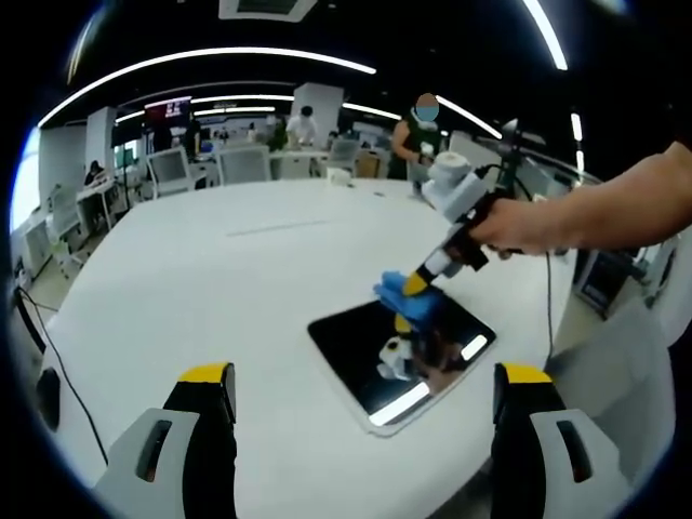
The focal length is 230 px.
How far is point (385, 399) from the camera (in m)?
0.194
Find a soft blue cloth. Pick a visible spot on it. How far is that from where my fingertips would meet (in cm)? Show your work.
Where the fingertips would meet: pixel (353, 353), depth ≈ 12.4 cm
Soft blue cloth: pixel (418, 307), depth ≈ 30.1 cm
Forward = object depth - fingertip depth = 30.1 - 12.4 = 17.7 cm
Right of the fingertips ≈ 8.5 cm
Down from the fingertips ≈ 0.8 cm
Total distance = √(forward² + right² + down²) = √(17.7² + 8.5² + 0.8²) = 19.7 cm
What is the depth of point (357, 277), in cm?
38.4
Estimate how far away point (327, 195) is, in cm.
85.1
